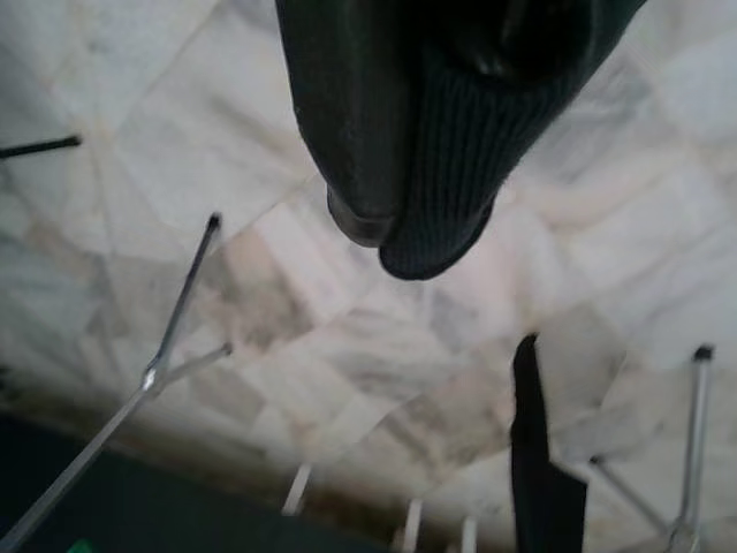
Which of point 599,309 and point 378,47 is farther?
point 599,309

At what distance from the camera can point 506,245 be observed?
2.791 ft

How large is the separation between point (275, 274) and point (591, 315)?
26.33 inches

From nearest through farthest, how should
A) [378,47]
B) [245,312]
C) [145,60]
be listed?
1. [378,47]
2. [145,60]
3. [245,312]

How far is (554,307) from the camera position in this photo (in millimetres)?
903

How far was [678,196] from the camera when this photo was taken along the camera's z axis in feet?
2.383

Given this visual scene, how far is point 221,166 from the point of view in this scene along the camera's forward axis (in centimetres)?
89.7

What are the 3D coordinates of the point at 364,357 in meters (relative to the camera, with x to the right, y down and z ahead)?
(-0.012, 0.189, 1.127)

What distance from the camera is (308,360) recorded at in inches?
46.74

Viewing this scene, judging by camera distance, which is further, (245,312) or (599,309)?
(245,312)

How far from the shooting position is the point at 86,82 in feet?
2.829

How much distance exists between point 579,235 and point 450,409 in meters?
0.571

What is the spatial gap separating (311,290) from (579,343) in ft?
1.919

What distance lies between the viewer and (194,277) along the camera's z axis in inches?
36.71

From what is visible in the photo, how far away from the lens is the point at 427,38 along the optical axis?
8.8 cm

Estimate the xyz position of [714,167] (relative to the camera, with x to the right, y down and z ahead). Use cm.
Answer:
(52.1, -17.0, 68.4)

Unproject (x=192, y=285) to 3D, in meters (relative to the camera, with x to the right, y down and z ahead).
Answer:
(-0.361, 0.009, 0.931)

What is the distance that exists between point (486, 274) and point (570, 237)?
0.167 m

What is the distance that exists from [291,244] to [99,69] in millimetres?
479

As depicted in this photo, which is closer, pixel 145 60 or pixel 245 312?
pixel 145 60

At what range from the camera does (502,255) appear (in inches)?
33.98

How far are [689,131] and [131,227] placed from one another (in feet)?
3.600

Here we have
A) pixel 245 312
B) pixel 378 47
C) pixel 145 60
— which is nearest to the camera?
pixel 378 47
